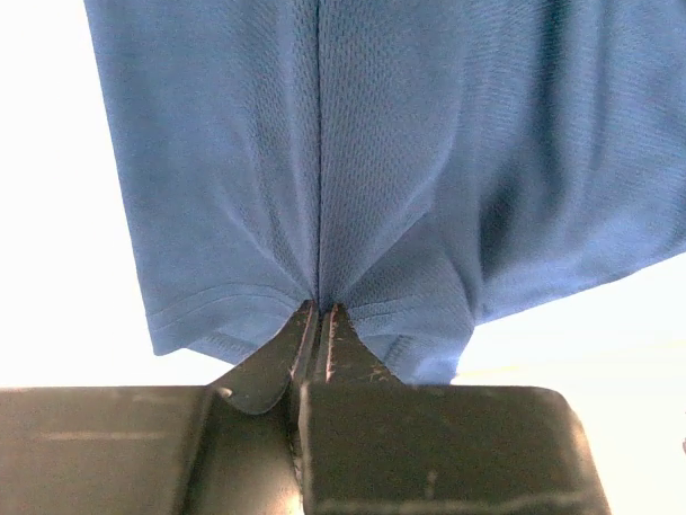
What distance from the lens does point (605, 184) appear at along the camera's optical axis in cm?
16.0

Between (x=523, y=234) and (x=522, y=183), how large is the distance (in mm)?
20

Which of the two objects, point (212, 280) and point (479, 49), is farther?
point (212, 280)

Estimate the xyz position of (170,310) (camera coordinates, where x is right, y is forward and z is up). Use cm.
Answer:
(-7.6, 19.3, -2.3)

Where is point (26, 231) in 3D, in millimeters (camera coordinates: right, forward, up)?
(-120, 165, 10)

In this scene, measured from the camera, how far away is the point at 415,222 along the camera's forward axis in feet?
0.537

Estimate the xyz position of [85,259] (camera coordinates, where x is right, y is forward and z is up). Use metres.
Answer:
(-0.105, 0.178, -0.001)

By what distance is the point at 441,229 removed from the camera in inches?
6.63

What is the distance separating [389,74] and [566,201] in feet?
0.265

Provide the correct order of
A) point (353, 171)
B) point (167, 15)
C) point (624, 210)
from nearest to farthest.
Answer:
point (167, 15) < point (353, 171) < point (624, 210)

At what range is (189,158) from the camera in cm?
15.0

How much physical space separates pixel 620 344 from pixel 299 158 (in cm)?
24.1

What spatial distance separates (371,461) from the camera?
1.21 inches

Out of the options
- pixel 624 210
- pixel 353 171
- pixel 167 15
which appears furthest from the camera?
pixel 624 210

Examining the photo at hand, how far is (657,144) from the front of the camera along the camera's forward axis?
153mm

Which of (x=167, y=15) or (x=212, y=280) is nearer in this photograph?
(x=167, y=15)

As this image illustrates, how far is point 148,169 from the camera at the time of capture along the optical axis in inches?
5.94

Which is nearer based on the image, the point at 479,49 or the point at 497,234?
the point at 479,49

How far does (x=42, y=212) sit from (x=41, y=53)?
0.199ft

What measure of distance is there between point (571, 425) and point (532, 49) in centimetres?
13.1

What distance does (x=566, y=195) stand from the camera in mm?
158

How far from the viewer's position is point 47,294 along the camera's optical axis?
0.621 ft

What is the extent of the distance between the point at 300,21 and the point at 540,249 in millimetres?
119
